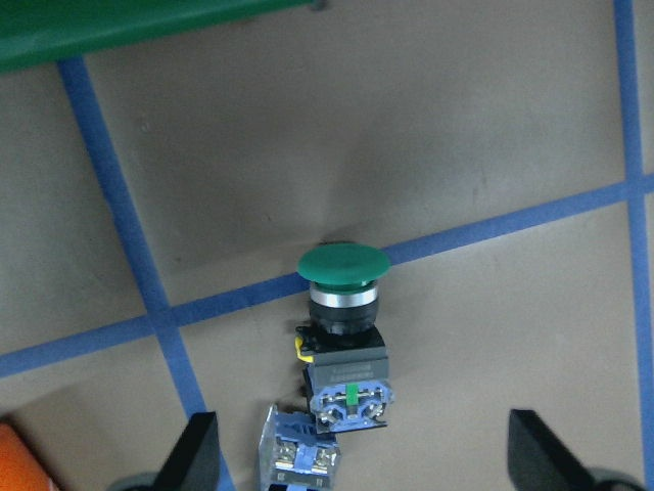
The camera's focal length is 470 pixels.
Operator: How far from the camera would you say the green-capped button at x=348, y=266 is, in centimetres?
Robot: Approx. 18.7 cm.
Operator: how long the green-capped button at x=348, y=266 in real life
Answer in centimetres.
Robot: Approx. 3.7 cm.
